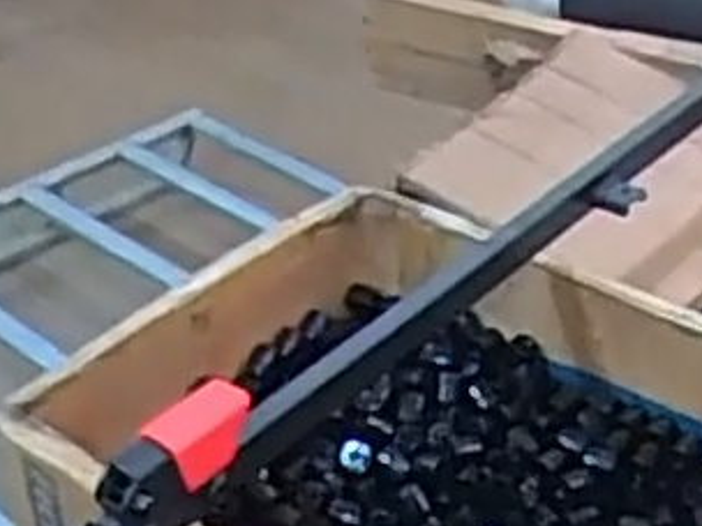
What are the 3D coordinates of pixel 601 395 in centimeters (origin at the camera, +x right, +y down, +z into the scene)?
(17.4, 9.2, 97.7)

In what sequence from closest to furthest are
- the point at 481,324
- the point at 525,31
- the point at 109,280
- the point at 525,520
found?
the point at 525,520, the point at 481,324, the point at 525,31, the point at 109,280

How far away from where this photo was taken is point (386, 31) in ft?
4.733

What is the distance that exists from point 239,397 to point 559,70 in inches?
25.49

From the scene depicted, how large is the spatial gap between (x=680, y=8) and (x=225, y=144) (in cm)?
161.6

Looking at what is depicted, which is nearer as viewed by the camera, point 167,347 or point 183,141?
point 167,347

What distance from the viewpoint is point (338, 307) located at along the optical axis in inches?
42.40

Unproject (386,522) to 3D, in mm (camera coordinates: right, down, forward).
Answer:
(23, 168, 924)

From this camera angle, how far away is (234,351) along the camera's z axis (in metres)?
1.024

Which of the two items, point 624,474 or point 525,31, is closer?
point 624,474

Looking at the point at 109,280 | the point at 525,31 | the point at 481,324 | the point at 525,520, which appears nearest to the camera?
the point at 525,520

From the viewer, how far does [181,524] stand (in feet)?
2.359

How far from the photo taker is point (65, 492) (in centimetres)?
80.6

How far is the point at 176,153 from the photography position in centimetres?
290.2

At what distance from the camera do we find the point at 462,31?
1.375 m

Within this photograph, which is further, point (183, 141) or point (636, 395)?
point (183, 141)

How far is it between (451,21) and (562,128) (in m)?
0.217

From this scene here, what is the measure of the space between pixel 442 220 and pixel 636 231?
16.1 cm

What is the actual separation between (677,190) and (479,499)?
342 mm

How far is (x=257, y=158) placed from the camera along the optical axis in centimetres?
284.6

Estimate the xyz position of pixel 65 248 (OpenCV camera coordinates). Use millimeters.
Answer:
(-528, -28, 2705)

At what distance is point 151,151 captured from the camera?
2851 mm

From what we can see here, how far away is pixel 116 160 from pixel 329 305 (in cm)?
181.5
